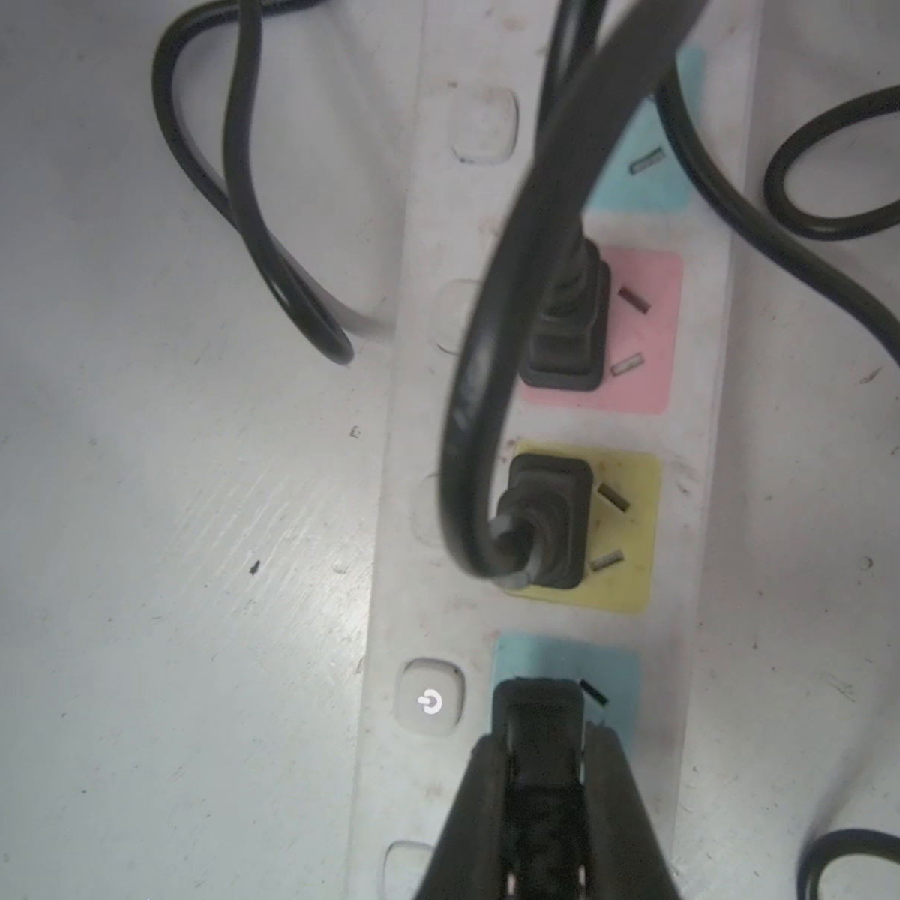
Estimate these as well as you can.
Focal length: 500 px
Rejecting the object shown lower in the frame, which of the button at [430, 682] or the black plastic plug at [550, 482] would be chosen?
the black plastic plug
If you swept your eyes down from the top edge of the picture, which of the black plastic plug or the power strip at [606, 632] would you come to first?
the black plastic plug
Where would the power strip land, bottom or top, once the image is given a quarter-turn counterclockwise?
top
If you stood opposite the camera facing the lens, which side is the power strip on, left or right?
left
